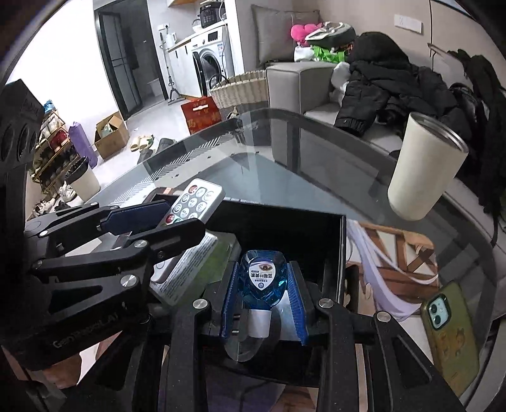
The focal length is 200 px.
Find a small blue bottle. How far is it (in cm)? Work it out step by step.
Location: (262, 269)
Endpoints: (261, 309), (264, 250)
Apparent size = sqrt((264 - 261)^2 + (309 - 250)^2) = 59 px
True size ≈ 3.7 cm
Depth = focal length * true size / apparent size = 200 * 3.7 / 59 = 12.5 cm
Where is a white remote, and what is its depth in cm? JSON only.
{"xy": [201, 198], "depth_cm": 14.0}
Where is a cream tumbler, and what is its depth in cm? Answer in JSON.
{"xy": [408, 196], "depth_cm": 19.0}
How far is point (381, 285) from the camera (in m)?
0.17
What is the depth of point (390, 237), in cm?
20.0
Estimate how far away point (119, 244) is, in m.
0.23
